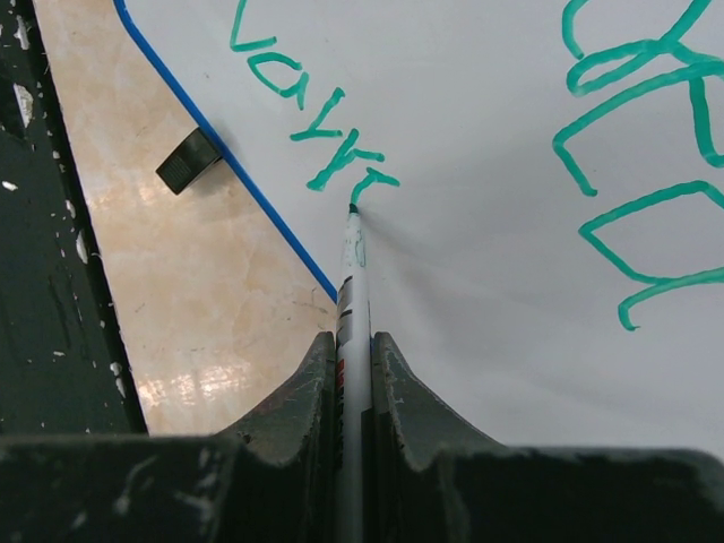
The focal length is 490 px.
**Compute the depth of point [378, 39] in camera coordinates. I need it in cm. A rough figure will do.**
14 cm

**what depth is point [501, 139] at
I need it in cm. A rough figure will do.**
14 cm

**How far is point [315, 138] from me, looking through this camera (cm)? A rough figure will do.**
18 cm

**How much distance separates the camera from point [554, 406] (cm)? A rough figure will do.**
18 cm

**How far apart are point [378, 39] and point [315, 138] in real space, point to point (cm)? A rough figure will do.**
4 cm

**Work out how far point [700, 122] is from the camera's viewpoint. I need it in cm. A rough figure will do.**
11 cm

